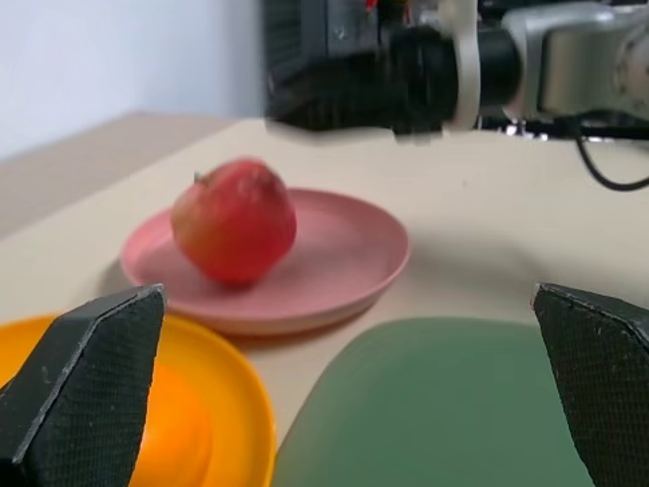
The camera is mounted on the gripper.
<question>Does the apple at (x=234, y=221) fall at a range of less than 40 cm from the camera? (Y/N)</question>
<answer>Y</answer>
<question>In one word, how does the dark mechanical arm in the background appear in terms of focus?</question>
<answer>Blurred</answer>
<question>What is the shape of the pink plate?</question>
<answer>The pink plate is round.</answer>
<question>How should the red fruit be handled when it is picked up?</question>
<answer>Grip it gently to avoid bruising.</answer>
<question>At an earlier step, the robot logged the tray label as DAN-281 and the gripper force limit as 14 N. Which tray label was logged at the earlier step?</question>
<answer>Tray label DAN-281</answer>
<question>Give me the depth of the orange at (x=170, y=467).</question>
<answer>17.9 cm</answer>
<question>How far is it from the orange at (x=170, y=467) over to the apple at (x=234, y=221)?</question>
<answer>15.1 cm</answer>
